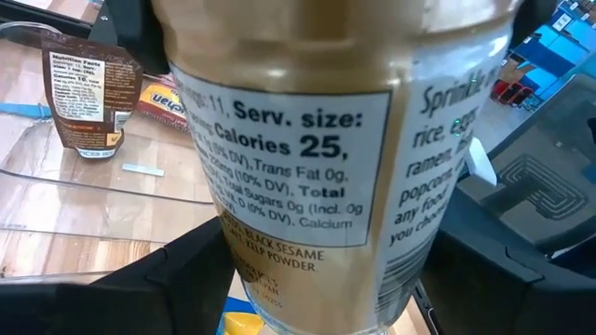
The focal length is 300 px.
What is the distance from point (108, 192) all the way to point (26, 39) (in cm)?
27.1

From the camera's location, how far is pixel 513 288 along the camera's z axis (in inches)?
2.38

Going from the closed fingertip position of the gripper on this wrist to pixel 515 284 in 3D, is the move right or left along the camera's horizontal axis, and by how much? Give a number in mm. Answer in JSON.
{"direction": "right", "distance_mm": 33}

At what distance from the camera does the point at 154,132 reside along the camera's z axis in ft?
1.297

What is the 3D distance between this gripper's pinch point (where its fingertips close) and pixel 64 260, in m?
0.263

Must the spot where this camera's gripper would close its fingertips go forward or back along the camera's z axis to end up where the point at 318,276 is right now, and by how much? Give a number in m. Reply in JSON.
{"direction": "back", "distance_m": 0.038}

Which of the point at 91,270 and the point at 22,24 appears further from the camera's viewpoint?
the point at 22,24

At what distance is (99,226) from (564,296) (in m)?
0.335

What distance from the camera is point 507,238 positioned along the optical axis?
1191 millimetres

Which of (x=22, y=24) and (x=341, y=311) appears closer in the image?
(x=341, y=311)

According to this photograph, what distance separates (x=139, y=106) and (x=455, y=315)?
16.40 inches

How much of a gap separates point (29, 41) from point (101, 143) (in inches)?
8.82

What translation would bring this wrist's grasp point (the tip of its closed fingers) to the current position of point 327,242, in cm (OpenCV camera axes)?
(-0.4, -0.4, -4.5)

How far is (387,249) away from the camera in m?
0.069

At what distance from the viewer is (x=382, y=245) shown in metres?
0.067

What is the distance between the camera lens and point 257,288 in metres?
0.084

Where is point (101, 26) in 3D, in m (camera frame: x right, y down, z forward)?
(-0.305, -0.222, 0.460)

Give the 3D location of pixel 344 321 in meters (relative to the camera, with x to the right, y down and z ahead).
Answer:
(0.012, 0.041, 0.082)

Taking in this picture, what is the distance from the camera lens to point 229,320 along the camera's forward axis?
0.732ft

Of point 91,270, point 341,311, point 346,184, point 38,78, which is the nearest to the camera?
point 346,184

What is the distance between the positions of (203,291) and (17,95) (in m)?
0.421

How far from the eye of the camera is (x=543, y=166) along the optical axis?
1.075m

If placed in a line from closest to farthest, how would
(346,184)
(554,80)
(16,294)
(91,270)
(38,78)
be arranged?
1. (16,294)
2. (346,184)
3. (91,270)
4. (38,78)
5. (554,80)

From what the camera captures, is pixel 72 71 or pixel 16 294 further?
pixel 72 71

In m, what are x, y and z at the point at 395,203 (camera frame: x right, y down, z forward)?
(0.019, 0.007, 0.061)

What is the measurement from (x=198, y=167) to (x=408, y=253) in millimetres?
354

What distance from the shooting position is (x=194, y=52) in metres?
0.050
